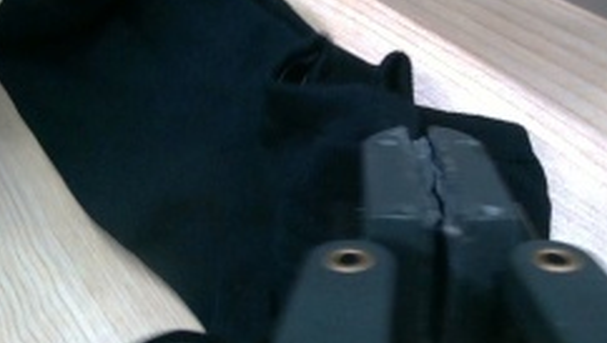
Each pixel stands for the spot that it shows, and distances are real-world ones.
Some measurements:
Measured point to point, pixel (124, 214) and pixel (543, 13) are 14.9cm apart.
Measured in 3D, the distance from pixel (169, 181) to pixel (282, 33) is 6.0cm.
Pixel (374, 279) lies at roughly 6.7cm from the camera.
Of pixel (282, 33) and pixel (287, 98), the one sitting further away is pixel (282, 33).
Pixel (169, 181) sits 17.9cm from the camera.
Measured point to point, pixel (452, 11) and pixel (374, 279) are 13.9cm apart.
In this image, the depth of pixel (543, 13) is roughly 16.7cm.
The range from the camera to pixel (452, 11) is 18.0cm.
